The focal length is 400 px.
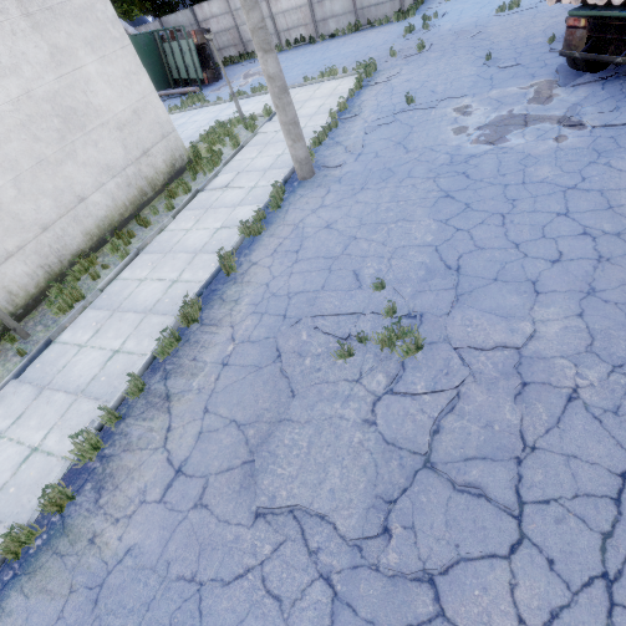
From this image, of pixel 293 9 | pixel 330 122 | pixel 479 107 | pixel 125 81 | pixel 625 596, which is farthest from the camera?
pixel 293 9

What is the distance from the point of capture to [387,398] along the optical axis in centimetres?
533

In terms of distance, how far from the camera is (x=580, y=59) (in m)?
9.45

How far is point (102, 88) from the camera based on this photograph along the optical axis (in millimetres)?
11025

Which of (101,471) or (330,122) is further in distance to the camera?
(330,122)

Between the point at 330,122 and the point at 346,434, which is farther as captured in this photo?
the point at 330,122

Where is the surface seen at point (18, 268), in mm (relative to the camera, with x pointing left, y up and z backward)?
(7063, 1098, -9571)

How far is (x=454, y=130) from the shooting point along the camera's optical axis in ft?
33.5

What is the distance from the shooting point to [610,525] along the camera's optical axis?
3.76 m

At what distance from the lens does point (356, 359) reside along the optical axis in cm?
595

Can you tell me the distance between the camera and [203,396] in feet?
20.8

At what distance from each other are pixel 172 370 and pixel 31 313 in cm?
546

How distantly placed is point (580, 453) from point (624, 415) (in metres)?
0.69

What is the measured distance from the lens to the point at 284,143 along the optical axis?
1311cm

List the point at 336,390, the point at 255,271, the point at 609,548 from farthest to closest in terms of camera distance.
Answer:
the point at 255,271 > the point at 336,390 > the point at 609,548

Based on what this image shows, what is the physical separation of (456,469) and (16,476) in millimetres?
6460

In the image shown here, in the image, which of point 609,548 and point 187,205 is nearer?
point 609,548

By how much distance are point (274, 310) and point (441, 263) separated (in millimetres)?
3066

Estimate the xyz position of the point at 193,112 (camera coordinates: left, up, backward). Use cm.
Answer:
(616, 1038, -2006)

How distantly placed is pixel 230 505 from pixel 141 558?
1159 millimetres

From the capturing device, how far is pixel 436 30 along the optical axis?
17849 millimetres

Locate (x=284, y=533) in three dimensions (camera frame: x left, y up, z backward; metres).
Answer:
(0.32, -2.43, -4.58)

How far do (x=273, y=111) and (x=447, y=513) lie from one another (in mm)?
15703
